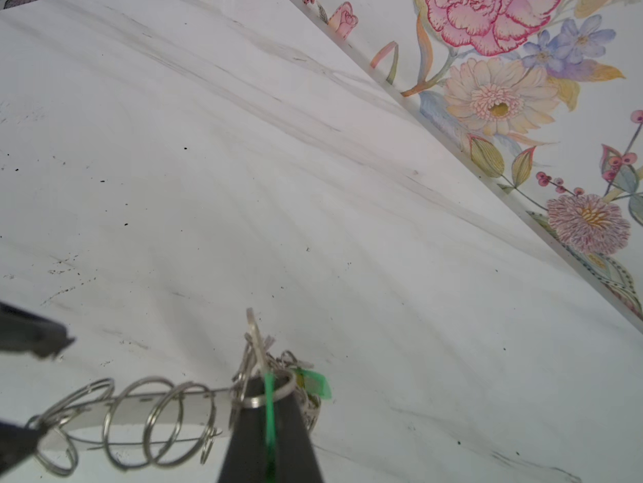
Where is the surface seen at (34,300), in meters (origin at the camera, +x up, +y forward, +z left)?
(-0.051, 0.282, 0.261)

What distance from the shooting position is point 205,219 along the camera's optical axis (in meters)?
0.368

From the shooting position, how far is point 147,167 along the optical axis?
36.6 cm

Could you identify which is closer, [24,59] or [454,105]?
[24,59]

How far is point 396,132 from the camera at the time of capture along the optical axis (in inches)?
20.44

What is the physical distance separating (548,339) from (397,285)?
0.188m

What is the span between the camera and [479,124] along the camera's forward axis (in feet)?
1.760

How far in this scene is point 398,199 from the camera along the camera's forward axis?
0.470 meters

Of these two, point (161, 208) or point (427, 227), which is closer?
point (161, 208)

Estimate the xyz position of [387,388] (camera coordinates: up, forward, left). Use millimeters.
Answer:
(-134, 371, -60)

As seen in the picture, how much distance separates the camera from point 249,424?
3.07 inches

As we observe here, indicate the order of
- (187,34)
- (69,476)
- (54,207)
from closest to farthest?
(69,476) < (54,207) < (187,34)

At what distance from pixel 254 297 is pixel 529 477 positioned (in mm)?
307

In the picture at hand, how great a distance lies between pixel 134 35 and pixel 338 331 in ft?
1.502

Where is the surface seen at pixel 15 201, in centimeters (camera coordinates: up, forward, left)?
(3.6, 30.3, 31.1)

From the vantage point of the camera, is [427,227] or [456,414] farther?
[427,227]

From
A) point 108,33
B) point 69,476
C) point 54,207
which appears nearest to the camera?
point 69,476

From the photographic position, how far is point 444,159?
20.82 inches

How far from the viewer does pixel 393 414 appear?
1.193 ft

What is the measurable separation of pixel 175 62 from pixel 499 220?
1.608ft

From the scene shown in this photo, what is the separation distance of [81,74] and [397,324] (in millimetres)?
475

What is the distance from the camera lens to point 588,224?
0.523 metres

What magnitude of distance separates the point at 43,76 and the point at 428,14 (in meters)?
0.520
